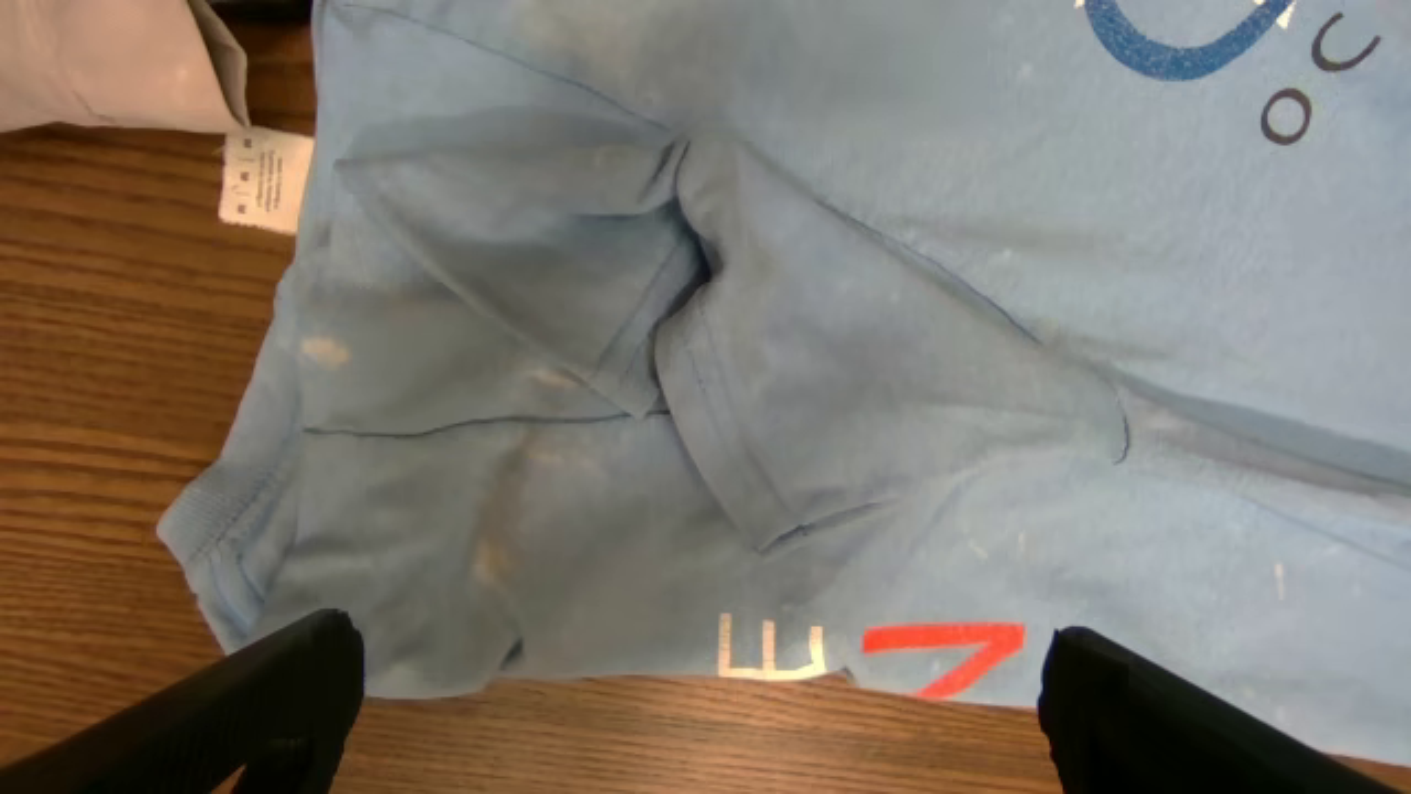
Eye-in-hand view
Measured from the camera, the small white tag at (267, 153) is 7.6 in away.
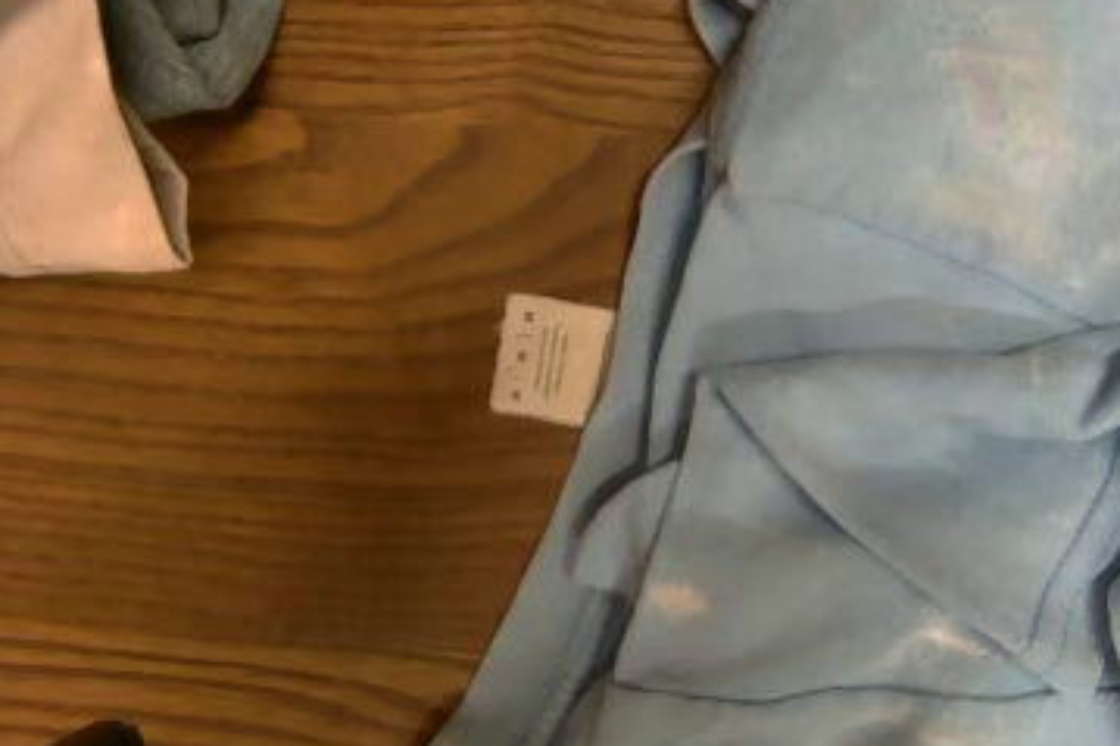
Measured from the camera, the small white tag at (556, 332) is 8.8 in away.
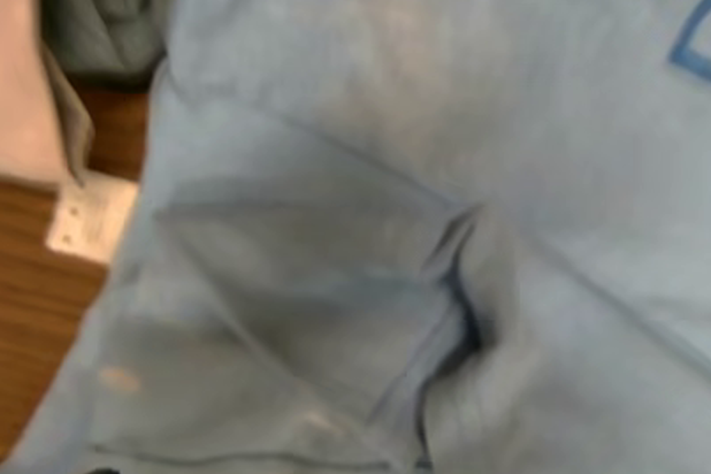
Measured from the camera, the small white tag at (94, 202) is 7.0 in away.
